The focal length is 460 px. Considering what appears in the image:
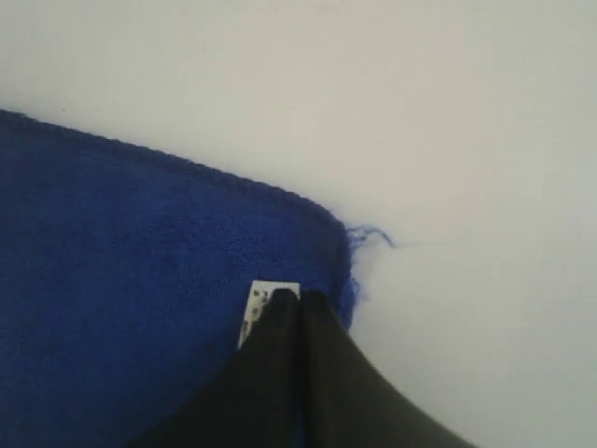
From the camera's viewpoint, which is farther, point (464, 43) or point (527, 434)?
point (464, 43)

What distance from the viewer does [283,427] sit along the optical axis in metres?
0.06

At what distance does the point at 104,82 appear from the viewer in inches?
6.14

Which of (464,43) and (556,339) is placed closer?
(556,339)

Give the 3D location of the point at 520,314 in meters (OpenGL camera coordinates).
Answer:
(0.061, -0.030, -0.126)

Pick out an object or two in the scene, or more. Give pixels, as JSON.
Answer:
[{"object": "loose thread", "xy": [371, 234]}, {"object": "white tag", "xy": [263, 300]}]

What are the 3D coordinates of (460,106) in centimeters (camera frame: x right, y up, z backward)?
(5.1, 3.0, -14.4)

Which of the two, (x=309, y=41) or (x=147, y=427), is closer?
(x=147, y=427)

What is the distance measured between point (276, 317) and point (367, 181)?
0.06m

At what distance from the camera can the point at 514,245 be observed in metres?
0.13

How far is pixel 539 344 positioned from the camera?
124mm

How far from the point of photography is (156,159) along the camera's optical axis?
5.65 inches

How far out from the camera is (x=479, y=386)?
0.12 metres

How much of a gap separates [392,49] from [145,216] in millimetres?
94

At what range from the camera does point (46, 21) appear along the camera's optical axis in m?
0.17

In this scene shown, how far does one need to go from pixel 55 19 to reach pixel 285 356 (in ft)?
0.49

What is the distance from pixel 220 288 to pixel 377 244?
4.7 cm

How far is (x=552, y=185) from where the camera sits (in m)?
0.14
